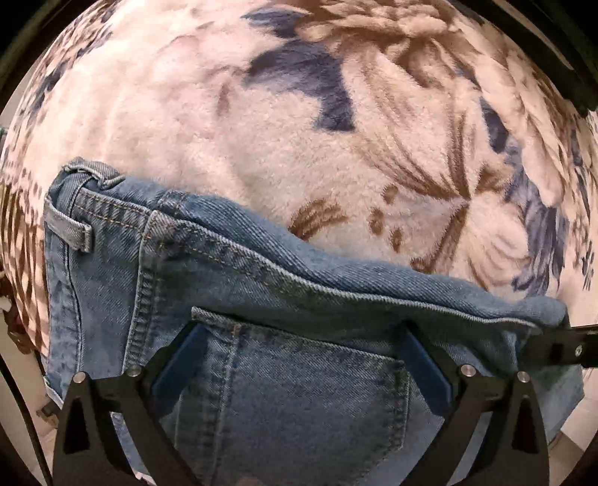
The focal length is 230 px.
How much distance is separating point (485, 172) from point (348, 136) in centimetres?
6.5

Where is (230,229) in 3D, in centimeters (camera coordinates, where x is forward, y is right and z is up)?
(7.2, -2.3, 0.7)

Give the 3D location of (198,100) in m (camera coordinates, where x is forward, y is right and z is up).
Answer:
(0.073, -0.043, 0.064)

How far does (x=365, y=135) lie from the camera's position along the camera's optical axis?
0.074m

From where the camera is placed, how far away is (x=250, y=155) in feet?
0.252

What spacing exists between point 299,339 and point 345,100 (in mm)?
97

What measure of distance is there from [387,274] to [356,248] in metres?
0.015

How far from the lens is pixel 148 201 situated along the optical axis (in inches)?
2.82

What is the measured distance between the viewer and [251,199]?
0.079 meters

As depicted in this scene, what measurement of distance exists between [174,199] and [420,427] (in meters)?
0.163

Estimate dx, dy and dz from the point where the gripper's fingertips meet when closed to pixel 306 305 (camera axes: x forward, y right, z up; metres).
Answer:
(-0.053, 0.002, 0.016)

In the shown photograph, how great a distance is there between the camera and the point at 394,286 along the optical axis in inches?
2.85

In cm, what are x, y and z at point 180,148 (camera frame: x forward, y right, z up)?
(7.7, -4.9, 4.2)

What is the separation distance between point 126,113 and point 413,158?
132 mm

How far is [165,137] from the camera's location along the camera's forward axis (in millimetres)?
76

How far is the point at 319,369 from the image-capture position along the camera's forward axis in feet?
0.284

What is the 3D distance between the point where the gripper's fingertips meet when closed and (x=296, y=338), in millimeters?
41

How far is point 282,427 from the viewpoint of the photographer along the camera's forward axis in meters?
0.086

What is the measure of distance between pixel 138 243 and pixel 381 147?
3.91 inches

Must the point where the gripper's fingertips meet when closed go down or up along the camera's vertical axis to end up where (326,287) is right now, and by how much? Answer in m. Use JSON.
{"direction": "up", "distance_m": 0.024}

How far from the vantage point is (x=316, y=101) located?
73 millimetres

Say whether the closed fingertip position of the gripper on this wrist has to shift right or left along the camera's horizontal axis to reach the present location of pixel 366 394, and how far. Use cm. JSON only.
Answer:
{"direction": "right", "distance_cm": 3.0}
